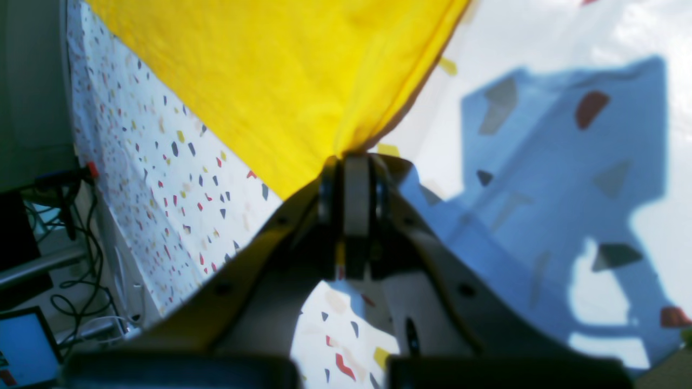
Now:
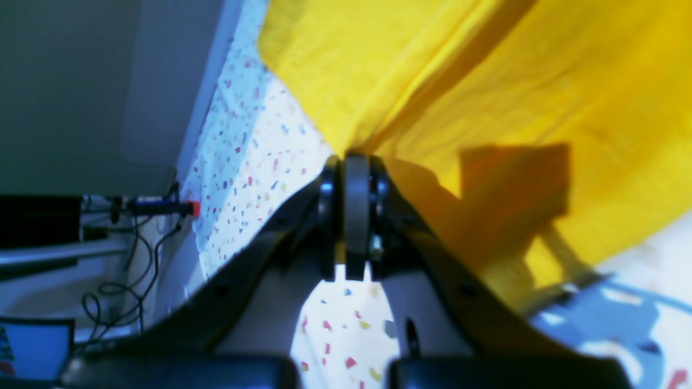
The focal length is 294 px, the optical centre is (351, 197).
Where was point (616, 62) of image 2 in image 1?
out of view
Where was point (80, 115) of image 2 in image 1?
out of view
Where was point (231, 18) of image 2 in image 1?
out of view
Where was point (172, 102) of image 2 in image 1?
out of view
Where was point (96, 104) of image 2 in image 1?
out of view
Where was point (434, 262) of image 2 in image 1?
on the gripper
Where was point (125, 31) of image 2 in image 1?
out of view
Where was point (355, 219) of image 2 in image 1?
moved
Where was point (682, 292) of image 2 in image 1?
out of view
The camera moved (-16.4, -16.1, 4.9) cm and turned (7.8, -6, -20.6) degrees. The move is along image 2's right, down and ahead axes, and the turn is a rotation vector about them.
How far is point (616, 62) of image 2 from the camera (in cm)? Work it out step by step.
Match in image 1: out of view, so can't triangulate
Estimated depth ≈ 12.2 cm
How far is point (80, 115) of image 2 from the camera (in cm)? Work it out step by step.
Match in image 1: out of view, so can't triangulate
Estimated depth ≈ 46.8 cm
